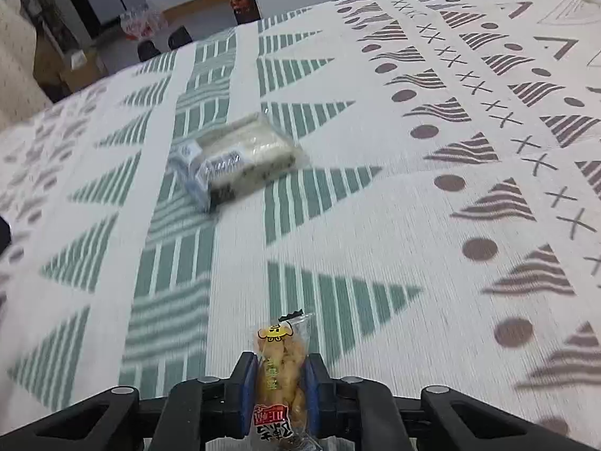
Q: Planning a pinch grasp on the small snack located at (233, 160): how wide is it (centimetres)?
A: 7.1 centimetres
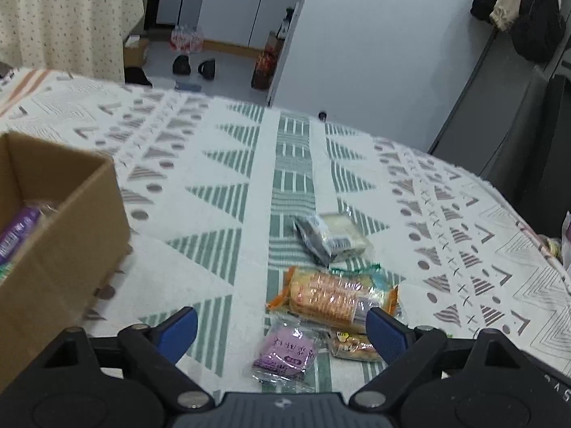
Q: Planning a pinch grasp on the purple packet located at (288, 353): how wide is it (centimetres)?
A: 3.8 centimetres
